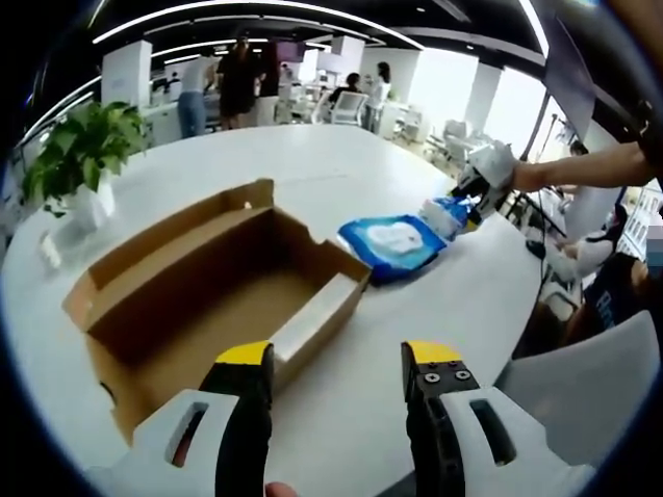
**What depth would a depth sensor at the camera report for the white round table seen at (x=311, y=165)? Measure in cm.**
59.9 cm

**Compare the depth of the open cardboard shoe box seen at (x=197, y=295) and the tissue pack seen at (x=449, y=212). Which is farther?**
the tissue pack

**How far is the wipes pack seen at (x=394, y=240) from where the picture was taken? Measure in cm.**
34.4 cm

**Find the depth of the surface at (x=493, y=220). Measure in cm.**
55.2 cm

